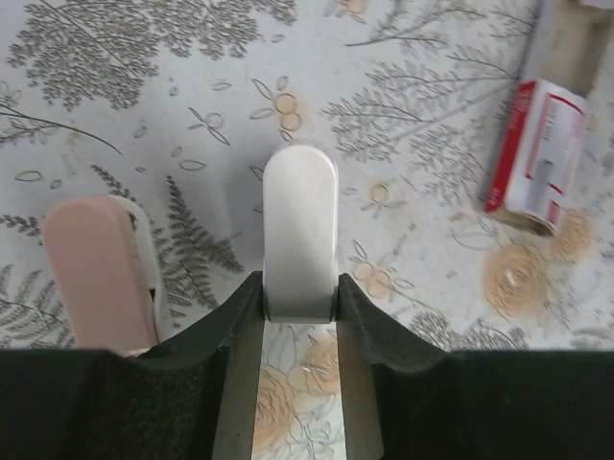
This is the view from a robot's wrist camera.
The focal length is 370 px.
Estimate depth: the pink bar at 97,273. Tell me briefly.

Around 0.111 m.

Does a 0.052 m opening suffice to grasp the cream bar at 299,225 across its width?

Yes

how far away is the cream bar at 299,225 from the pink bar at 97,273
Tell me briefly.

Close to 0.063 m.

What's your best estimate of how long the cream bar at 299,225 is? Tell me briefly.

I make the cream bar at 299,225 about 0.053 m.

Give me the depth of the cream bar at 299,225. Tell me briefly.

Estimated at 0.112 m.

